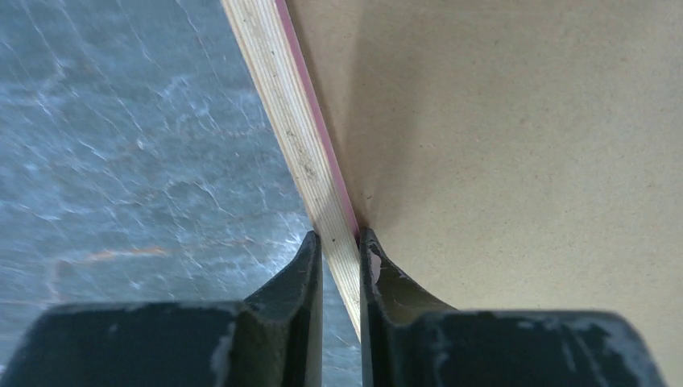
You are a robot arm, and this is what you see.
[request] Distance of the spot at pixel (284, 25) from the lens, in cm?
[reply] 11 cm.
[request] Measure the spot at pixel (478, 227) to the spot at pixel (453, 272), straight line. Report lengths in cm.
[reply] 3 cm.
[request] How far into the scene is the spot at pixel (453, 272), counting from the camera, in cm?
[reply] 17 cm.
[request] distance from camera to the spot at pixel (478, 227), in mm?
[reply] 153 mm.
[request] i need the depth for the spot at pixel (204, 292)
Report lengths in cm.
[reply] 20 cm.
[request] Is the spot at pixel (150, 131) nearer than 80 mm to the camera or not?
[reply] No.
